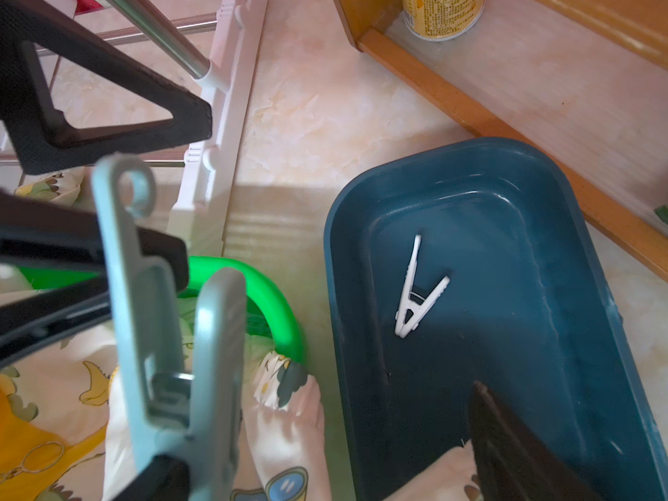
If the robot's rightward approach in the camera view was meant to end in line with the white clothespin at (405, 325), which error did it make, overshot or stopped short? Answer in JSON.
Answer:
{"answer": "stopped short"}
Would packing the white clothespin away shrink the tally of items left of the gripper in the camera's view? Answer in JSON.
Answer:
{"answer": "no"}
